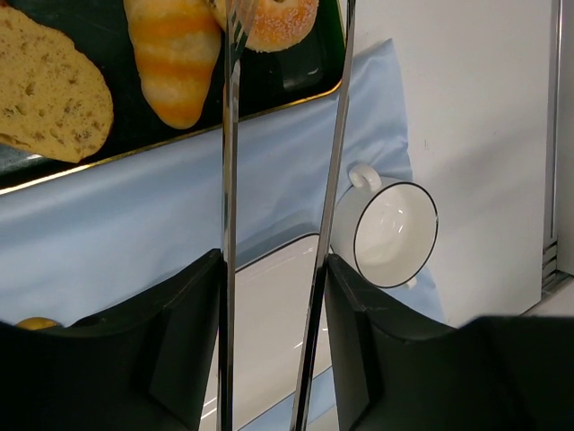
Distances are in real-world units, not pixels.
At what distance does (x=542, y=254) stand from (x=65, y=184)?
66.5 cm

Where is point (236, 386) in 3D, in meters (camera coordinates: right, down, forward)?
(-0.050, 0.166, 0.347)

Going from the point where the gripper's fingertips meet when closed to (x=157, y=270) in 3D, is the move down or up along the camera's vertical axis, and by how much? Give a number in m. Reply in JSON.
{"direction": "down", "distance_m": 0.027}

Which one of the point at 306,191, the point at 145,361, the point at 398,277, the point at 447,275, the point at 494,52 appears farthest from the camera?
the point at 447,275

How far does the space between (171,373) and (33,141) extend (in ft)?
0.679

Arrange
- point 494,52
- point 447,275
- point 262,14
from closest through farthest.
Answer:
point 262,14 → point 494,52 → point 447,275

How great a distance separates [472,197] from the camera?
459 millimetres

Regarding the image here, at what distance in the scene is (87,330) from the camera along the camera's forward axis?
63 mm

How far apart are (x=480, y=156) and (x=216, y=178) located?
34.6 cm

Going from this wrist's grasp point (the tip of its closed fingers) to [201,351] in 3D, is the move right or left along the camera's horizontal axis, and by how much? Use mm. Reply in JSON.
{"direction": "left", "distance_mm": 21}

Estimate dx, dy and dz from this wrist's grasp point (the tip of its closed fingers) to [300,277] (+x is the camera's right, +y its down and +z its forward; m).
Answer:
(0.019, 0.040, 0.192)

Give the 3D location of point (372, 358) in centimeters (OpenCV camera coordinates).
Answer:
(1.5, 2.5, 6.2)

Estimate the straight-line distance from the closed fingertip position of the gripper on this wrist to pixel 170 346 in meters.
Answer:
0.070

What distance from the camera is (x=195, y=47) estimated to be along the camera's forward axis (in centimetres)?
23.8

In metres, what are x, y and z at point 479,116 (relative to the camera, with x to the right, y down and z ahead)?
(0.237, -0.126, 0.430)

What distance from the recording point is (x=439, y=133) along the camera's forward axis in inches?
16.00

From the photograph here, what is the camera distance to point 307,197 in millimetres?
340

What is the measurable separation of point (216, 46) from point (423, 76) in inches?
9.32

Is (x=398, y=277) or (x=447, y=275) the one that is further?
(x=447, y=275)

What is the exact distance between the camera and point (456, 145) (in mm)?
424

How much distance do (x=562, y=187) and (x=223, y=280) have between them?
624 mm

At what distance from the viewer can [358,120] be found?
331 millimetres

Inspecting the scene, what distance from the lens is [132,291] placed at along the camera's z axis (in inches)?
11.40

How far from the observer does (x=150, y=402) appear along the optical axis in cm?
7.3

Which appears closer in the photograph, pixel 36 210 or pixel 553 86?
pixel 36 210

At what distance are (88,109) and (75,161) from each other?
35 mm

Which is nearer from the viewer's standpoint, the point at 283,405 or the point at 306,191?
the point at 306,191
